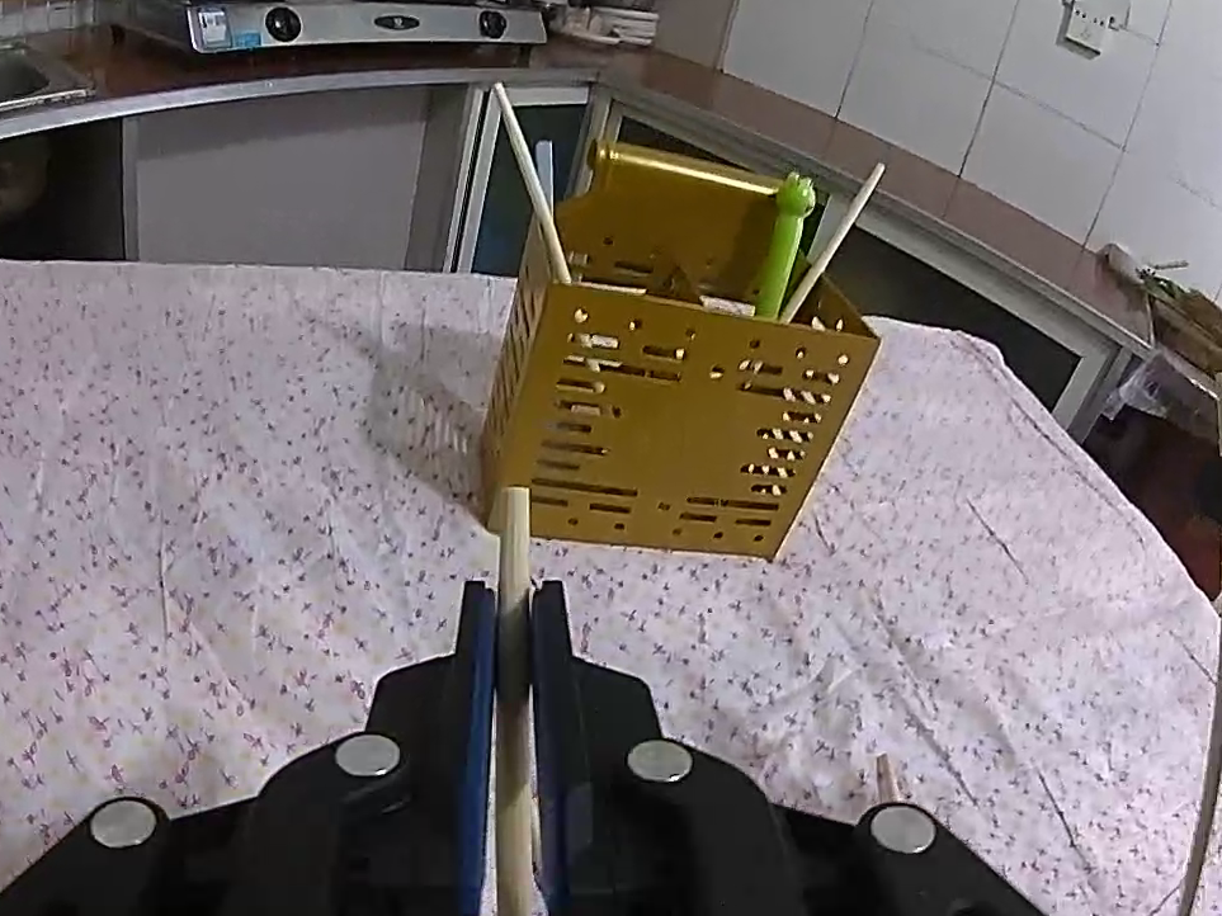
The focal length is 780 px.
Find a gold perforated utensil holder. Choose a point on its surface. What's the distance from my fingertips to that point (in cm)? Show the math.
Where the fingertips would meet: pixel (508, 622), depth ≈ 13.1 cm
Gold perforated utensil holder: pixel (649, 423), depth ≈ 33.1 cm
Forward = object depth - fingertip depth = 33.1 - 13.1 = 20.0 cm
Right of the fingertips ≈ 5.9 cm
Down from the fingertips ≈ -3.3 cm
Straight-line distance = √(forward² + right² + down²) = √(20.0² + 5.9² + (-3.3)²) = 21.1 cm
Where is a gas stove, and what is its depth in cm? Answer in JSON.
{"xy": [197, 15], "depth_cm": 87.1}
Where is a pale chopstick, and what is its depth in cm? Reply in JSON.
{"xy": [860, 199], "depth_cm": 36.2}
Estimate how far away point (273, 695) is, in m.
0.26
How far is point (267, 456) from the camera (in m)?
0.36
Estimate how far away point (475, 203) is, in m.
1.37
